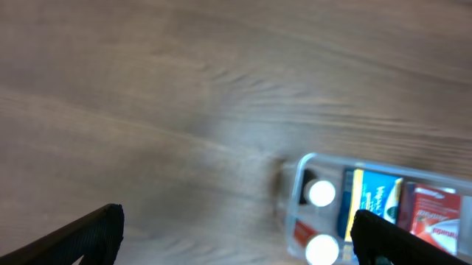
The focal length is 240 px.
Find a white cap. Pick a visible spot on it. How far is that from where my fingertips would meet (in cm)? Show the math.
Where the fingertips would meet: pixel (234, 217), depth: about 9.5 cm
White cap: pixel (321, 252), depth: about 25.3 cm
Forward = object depth - fingertip depth = 25.3 - 9.5 = 15.8 cm
Right of the fingertips: about 9.1 cm
Down from the fingertips: about 9.4 cm
Total distance = sqrt(forward^2 + right^2 + down^2) = sqrt(15.8^2 + 9.1^2 + 9.4^2) = 20.5 cm
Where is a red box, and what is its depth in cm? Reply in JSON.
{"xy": [430, 209], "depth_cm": 34.3}
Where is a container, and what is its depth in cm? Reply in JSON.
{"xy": [318, 221], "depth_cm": 39.9}
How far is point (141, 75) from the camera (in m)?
0.385
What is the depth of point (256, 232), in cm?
38.6
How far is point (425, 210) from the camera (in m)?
0.342
